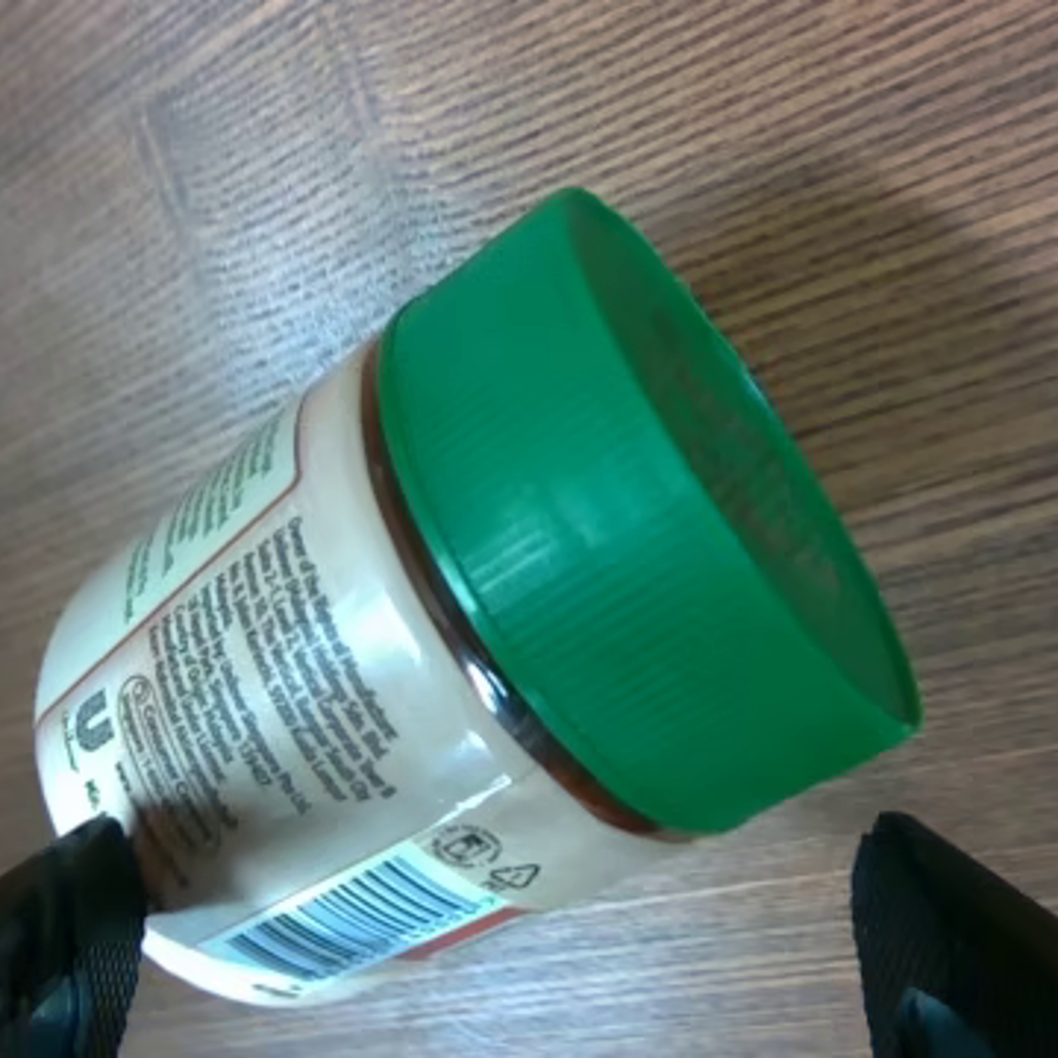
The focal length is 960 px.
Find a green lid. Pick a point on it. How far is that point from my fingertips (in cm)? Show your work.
Where the fingertips would meet: pixel (494, 870), depth ≈ 9.5 cm
Green lid: pixel (624, 515), depth ≈ 7.2 cm
Ahead = object depth − fingertip depth = 7.2 − 9.5 = -2.3 cm
Right of the fingertips ≈ 1.0 cm
Down from the fingertips ≈ -3.5 cm
Distance = √(ahead² + right² + down²) = √((-2.3)² + 1.0² + (-3.5)²) = 4.3 cm
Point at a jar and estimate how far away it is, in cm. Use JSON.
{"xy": [486, 642], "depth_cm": 7.7}
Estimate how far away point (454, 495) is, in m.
0.077
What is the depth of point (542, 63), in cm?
13.1
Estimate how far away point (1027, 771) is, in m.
0.133
